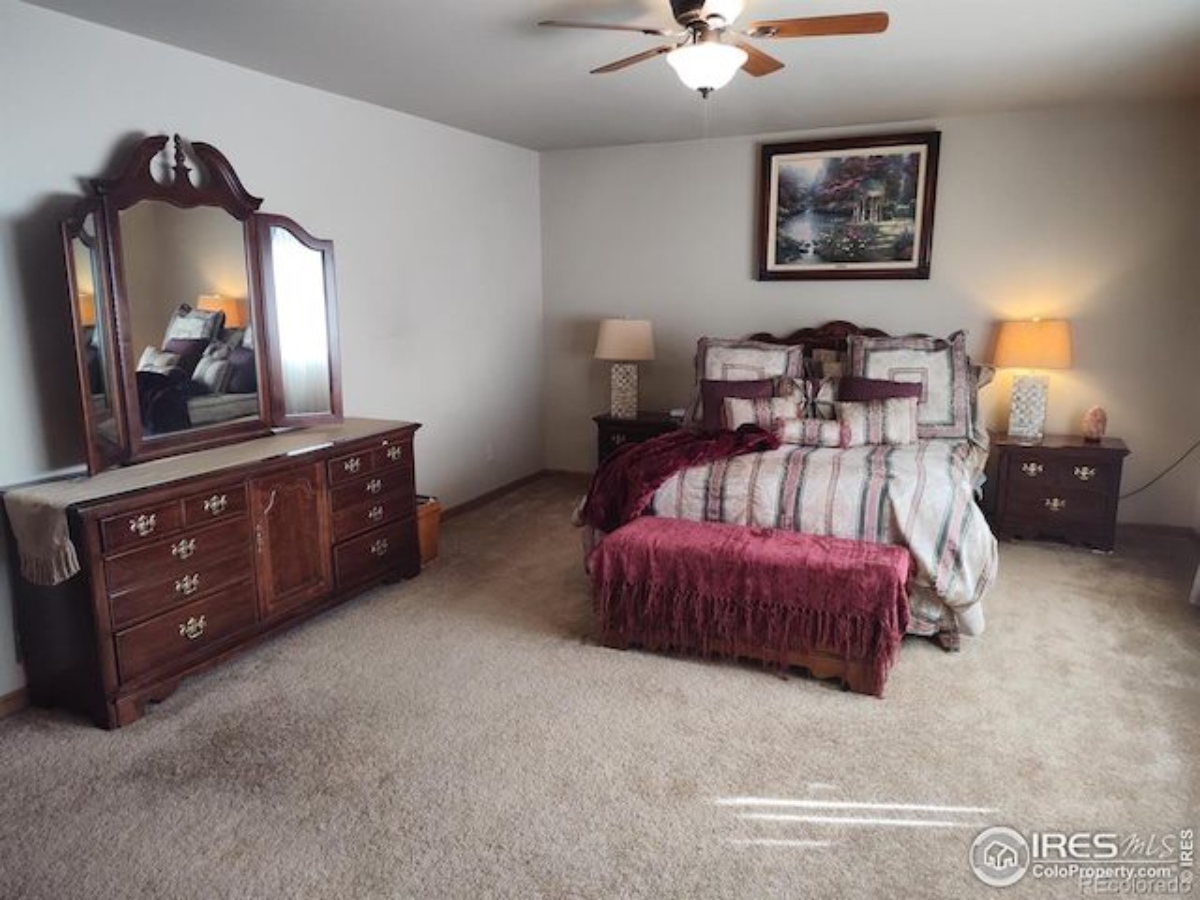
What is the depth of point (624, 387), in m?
5.38
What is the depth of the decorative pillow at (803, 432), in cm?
395.1
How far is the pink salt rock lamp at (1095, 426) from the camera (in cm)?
443.0
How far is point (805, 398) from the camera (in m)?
4.51
